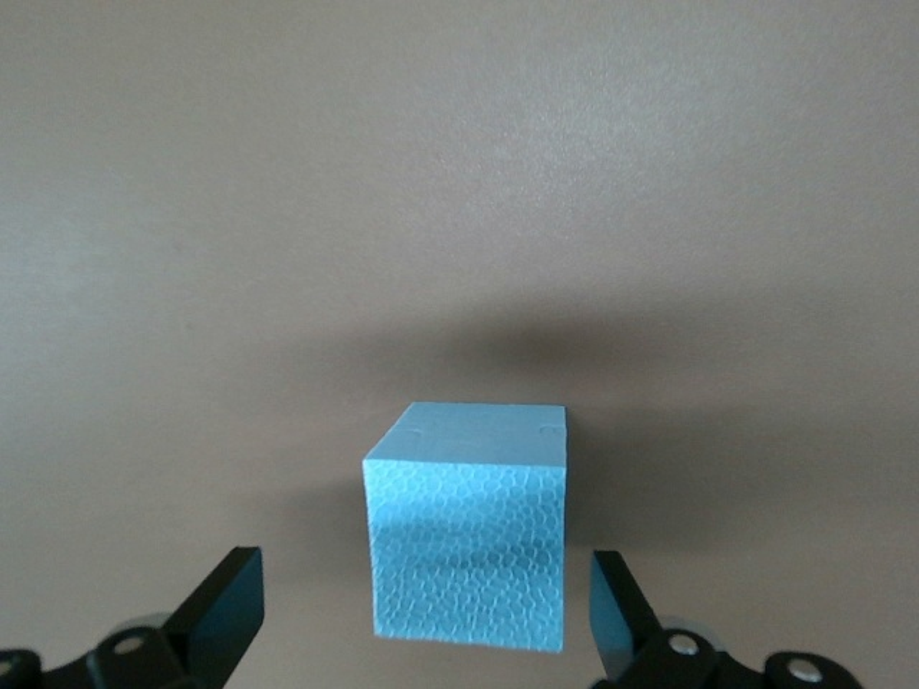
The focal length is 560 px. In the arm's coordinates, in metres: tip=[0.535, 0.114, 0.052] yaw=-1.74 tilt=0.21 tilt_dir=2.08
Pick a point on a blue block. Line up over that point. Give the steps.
Blue block: at (467, 538)
Where the gripper would land: (429, 561)
Error right in the image: about 0.012 m
Error up in the image: about 0.008 m
Image right, in the arm's axes = (cos(yaw), sin(yaw)) = (cos(-1.74), sin(-1.74)) = (-0.168, -0.986)
Image up, in the arm's axes = (-sin(yaw), cos(yaw)) = (0.986, -0.168)
Move = error right * image right + error up * image up = 0.012 * (-0.168, -0.986) + 0.008 * (0.986, -0.168) = (0.006, -0.013) m
New position = tip + move = (0.535, 0.114) + (0.006, -0.013) = (0.541, 0.101) m
Length of the move = sqrt(0.006^2 + (-0.013)^2) = 0.014 m
Already lined up (within 0.02 m)? 0.014 < 0.02, so yes
